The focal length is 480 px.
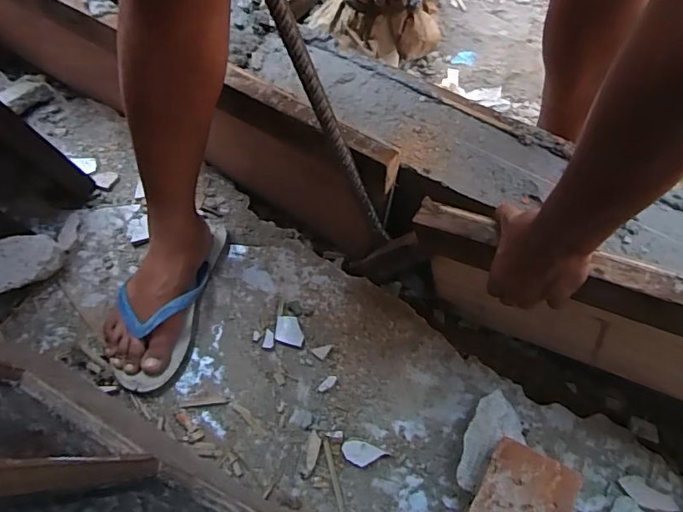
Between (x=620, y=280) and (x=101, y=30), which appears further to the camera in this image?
(x=101, y=30)

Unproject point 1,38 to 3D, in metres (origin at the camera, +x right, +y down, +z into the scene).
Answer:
(-0.674, -0.431, 0.996)

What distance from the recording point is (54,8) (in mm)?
718

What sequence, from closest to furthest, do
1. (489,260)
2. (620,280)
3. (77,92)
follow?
1. (620,280)
2. (489,260)
3. (77,92)

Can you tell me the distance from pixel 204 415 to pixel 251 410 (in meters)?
0.057

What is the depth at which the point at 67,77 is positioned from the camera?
95.4 cm

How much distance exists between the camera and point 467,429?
572 millimetres

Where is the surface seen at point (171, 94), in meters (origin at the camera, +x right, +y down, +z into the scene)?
(-0.180, -0.171, 0.524)

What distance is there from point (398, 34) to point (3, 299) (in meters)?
0.679

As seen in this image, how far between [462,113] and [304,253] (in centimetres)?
30.6

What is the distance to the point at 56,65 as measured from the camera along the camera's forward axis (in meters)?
0.944

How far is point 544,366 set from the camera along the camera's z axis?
2.308ft

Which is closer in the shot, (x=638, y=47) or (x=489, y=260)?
(x=638, y=47)

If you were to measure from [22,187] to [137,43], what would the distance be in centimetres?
44.4

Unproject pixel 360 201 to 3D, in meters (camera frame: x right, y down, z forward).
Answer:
(0.025, -0.068, 0.607)

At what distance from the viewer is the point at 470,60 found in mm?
989

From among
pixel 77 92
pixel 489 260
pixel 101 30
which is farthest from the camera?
pixel 77 92

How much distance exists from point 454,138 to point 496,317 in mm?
249

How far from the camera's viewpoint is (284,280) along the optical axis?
2.365ft

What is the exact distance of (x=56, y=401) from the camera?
487 mm

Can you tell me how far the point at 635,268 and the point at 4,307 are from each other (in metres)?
0.775

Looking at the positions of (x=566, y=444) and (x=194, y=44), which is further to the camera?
(x=566, y=444)

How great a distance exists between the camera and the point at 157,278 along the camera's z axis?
632mm
